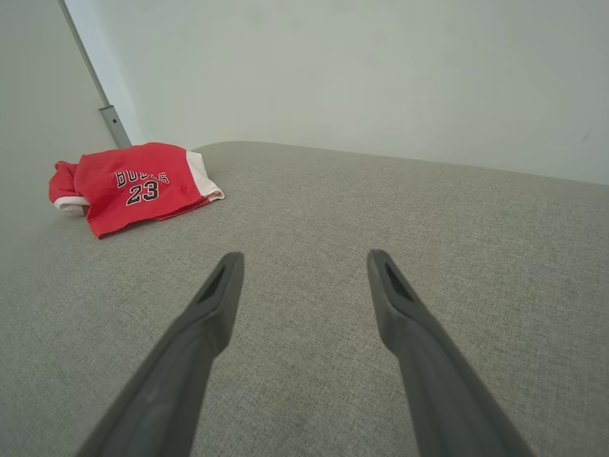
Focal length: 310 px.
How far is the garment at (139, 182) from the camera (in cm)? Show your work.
Physical span ≈ 17.5 cm
Endpoints: (55, 206), (203, 165)
Span in pixels = √((203 - 55)² + (206 - 165)²) = 154 px
Distance = focal length × physical span / span in pixels = 310 × 17.5 / 154 = 35.2 cm
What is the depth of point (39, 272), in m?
0.300
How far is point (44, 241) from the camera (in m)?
0.348
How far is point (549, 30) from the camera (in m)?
0.364
